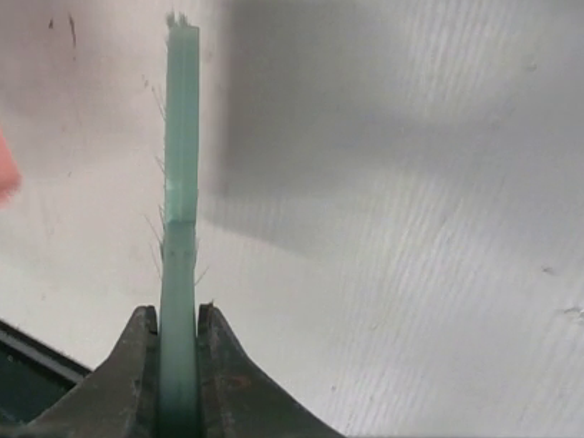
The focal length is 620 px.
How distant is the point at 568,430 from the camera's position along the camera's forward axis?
294 mm

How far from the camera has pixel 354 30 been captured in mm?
277

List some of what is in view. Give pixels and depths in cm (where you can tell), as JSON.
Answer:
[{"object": "green brush", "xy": [181, 112]}, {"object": "white table", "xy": [510, 183], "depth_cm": 27.1}]

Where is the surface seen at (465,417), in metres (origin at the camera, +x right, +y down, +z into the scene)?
(0.082, 0.096, 0.313)

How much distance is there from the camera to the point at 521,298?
0.934 ft

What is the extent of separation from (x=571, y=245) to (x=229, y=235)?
0.160m

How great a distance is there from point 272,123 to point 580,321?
0.159 meters

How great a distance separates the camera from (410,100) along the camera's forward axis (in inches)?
10.88

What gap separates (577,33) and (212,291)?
21.3 centimetres

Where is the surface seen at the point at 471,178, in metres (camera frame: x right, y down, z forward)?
(0.074, -0.017, 0.277)

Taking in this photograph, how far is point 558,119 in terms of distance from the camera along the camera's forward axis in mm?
257

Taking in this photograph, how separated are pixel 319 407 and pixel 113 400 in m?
0.278

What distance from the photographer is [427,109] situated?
27.5cm

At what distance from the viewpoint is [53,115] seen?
1.191ft

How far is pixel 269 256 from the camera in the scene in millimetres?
331

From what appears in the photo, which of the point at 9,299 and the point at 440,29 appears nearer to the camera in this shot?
the point at 440,29

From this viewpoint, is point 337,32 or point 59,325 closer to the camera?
point 337,32

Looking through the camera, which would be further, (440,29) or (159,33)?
(159,33)
